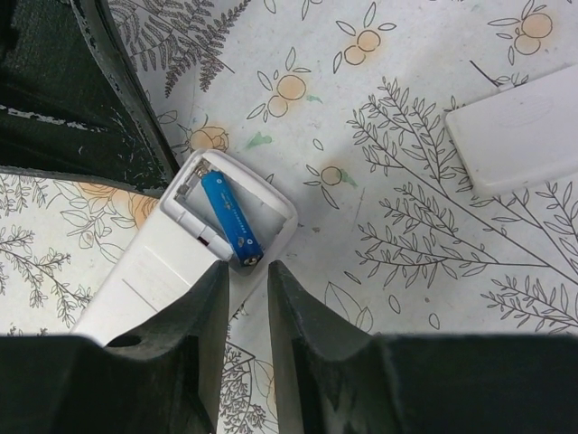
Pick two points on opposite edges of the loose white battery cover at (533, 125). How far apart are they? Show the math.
Actual size ≈ 3.6 cm
Opposite edges: (519, 86), (554, 179)
Size in pixels = √((554 − 519)² + (179 − 86)²) = 99 px
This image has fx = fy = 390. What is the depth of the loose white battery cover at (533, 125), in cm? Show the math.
Depth = focal length × actual size / size in pixels = 390 × 3.6 / 99 = 14.2 cm
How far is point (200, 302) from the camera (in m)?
0.101
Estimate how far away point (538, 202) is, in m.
0.142
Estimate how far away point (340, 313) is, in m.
0.158
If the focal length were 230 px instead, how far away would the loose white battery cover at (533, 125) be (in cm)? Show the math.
Depth = focal length × actual size / size in pixels = 230 × 3.6 / 99 = 8.4 cm
